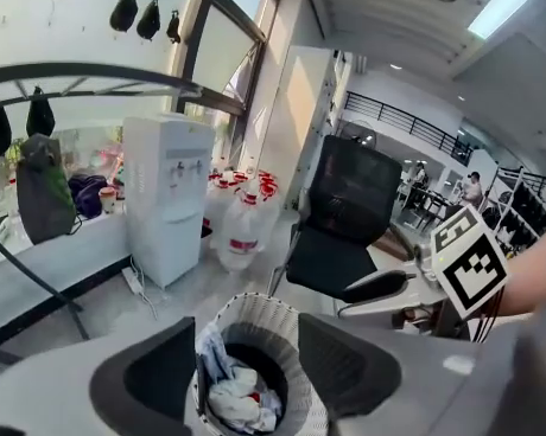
**Taking depth into account, what's the distance between the surface at (x=249, y=218) and the surface at (x=278, y=296)?**
About 0.538 m.

**which one closer to camera, the surface at (x=360, y=202) or the surface at (x=170, y=233)?**
The surface at (x=170, y=233).

**the surface at (x=220, y=293) further than 0.4 m from cam
Answer yes or no.**
Yes.

**Tell me which of the surface at (x=278, y=296) and the surface at (x=108, y=274) is more distant from the lens.**
The surface at (x=278, y=296).

**Tell me how far into the scene the surface at (x=249, y=218) sits, measured from the camera.**
About 1.017 m.

**please estimate depth for the surface at (x=91, y=171)**
About 0.771 m.

**Not the pixel distance, the real one: how far is the surface at (x=91, y=171) from the surface at (x=220, y=293)?**
About 1.127 m.

**what is distance between the surface at (x=360, y=202) and the surface at (x=108, y=274)**
About 1.432 m.

